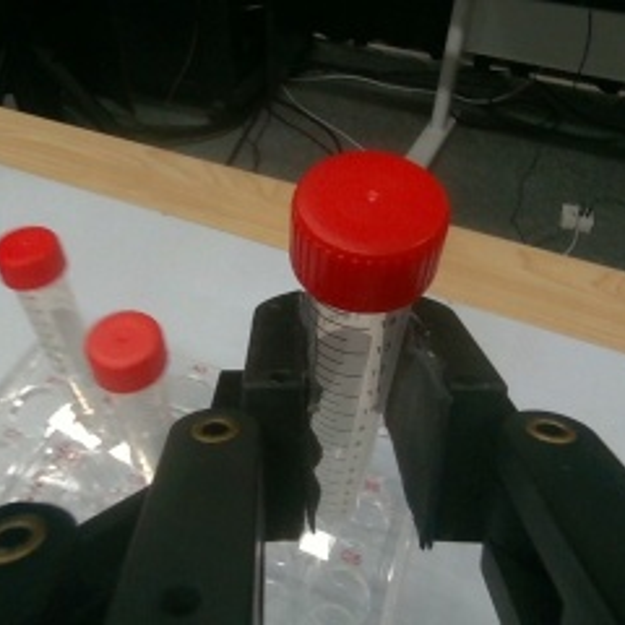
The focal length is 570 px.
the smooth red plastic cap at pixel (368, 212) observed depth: 6 cm
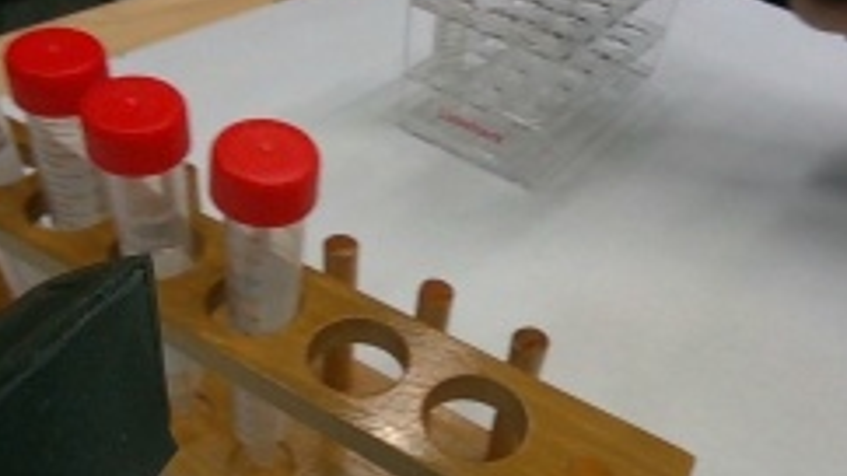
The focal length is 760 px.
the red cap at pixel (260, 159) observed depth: 15 cm
